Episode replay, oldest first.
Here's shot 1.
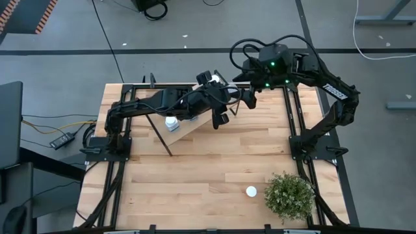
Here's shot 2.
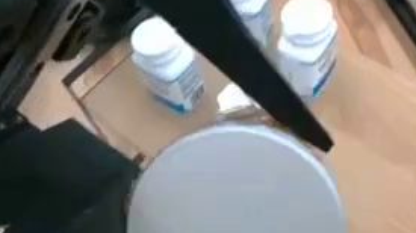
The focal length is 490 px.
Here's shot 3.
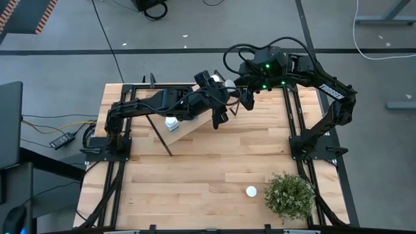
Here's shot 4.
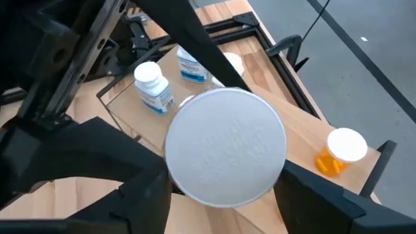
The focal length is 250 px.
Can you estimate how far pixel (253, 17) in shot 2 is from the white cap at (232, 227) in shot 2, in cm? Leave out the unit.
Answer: 34.1
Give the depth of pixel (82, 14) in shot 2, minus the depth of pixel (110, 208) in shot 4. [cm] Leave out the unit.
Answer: 8.1
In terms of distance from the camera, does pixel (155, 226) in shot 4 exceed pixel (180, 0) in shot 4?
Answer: No
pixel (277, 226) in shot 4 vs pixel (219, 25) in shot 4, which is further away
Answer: pixel (219, 25) in shot 4
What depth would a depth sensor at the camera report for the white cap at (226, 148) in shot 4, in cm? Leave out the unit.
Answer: 9.2
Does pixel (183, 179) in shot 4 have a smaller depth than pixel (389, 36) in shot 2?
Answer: Yes
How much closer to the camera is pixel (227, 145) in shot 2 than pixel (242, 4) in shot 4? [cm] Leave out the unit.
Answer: 70.9
